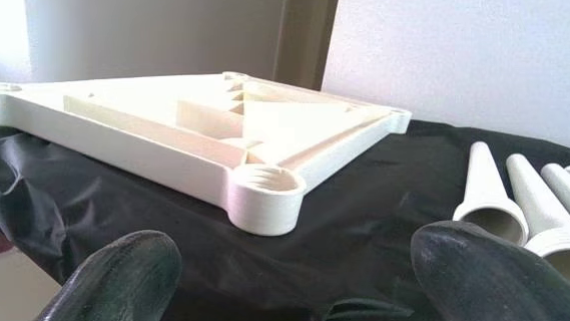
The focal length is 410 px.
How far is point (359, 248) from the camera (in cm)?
27.0
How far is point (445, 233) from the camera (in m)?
0.087
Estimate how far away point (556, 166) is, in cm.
41.8
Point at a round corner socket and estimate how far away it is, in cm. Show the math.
Position in the image: (265, 193)
Edge pixels: (228, 190), (299, 208)
Size in pixels = √((299 − 228)² + (208 − 190)²) = 73 px
Actual size ≈ 4.8 cm
Depth = focal length × actual size ÷ size in pixels = 410 × 4.8 ÷ 73 = 27.0 cm
